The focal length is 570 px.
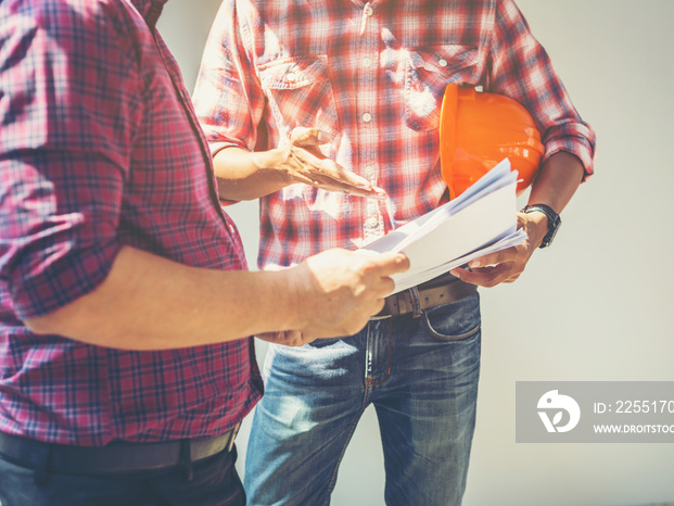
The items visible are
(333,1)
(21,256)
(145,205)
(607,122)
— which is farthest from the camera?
(607,122)

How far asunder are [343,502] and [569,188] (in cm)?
129

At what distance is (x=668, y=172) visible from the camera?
1.81 meters

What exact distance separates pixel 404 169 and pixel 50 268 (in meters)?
0.77

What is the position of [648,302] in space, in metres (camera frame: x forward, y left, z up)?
(1.89, -1.05, -0.17)

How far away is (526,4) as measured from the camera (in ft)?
5.38

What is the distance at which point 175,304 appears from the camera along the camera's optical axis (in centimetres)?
57

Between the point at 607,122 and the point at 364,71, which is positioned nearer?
the point at 364,71

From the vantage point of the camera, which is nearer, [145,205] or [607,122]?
[145,205]

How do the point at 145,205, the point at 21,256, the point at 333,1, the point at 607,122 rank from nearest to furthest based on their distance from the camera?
the point at 21,256 → the point at 145,205 → the point at 333,1 → the point at 607,122

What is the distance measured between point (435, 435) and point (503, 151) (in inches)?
23.5

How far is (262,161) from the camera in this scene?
41.4 inches

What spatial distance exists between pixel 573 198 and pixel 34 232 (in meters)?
1.63

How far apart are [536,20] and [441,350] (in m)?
1.09

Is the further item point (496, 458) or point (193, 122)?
point (496, 458)

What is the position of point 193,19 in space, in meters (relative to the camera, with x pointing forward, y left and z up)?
(1.46, 0.37, 0.60)

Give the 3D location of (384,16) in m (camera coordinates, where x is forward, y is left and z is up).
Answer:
(1.15, -0.10, 0.48)

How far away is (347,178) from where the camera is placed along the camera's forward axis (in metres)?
0.94

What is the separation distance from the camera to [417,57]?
116cm

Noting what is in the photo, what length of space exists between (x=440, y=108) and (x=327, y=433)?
707mm

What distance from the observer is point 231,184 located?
1096 mm

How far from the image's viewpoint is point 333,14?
1136mm

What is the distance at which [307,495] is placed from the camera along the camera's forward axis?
47.1 inches
